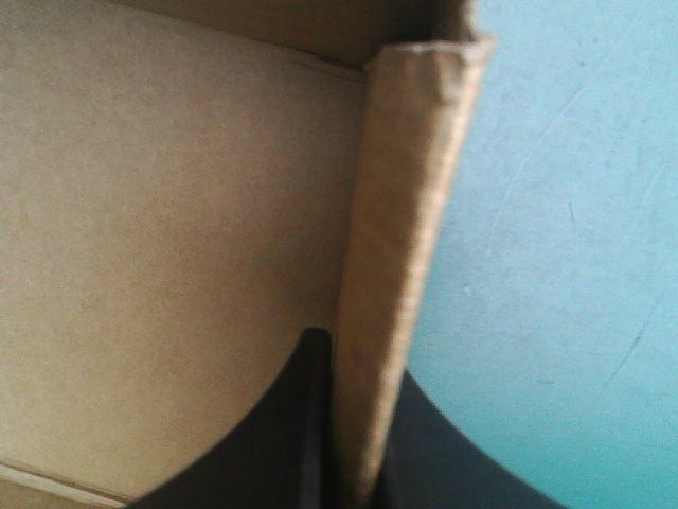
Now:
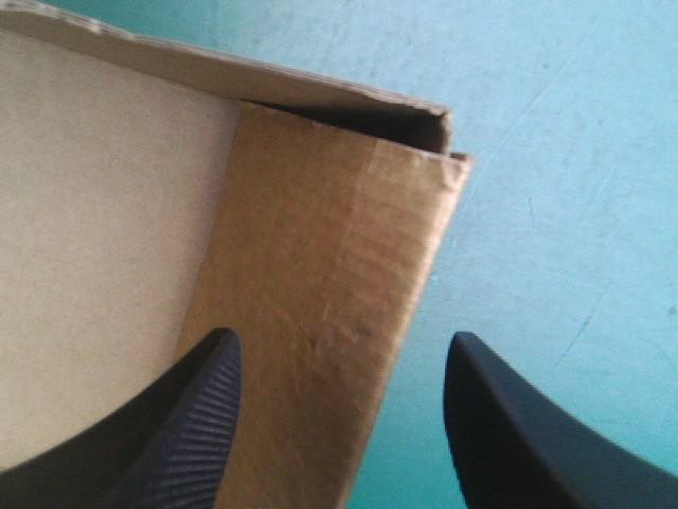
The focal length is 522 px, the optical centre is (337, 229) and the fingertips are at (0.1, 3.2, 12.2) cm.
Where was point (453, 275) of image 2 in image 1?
[488, 286]
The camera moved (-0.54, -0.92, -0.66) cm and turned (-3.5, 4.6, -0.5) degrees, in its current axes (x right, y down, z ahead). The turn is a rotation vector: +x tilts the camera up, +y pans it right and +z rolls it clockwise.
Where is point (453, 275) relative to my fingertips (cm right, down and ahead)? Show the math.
Match in image 1: (488, 286)
Lens distortion: small
With the camera's turn undone = (488, 286) rotated by (3.5, -4.6, 0.5) degrees = (443, 254)
Parallax in y = 254 − 275 = -21 px
Pixels from centre = 254 − 229 = 25 px
Depth = (focal length × move down − pixels from centre × move ahead) ÷ parallax = (522 × (-0.92) − 25 × (-0.66)) ÷ (-21) = (-480.24 − (-16.5)) ÷ (-21) = -463.74 ÷ (-21) = 22.1 cm
Right of the camera = (x − centre x) × depth ÷ focal length = (453 − 337) × 22.1 ÷ 522 = 4.9 cm
Down from the camera = (y − centre y) × depth ÷ focal length = (275 − 229) × 22.1 ÷ 522 = 1.9 cm
From the fingertips = (right, down, depth) − fingertips = (4.9, 1.9, 22.1) − (0.1, 3.2, 12.2) = (4.8, -1.3, 9.9) cm
If I closed now, would that point be between the fingertips? no
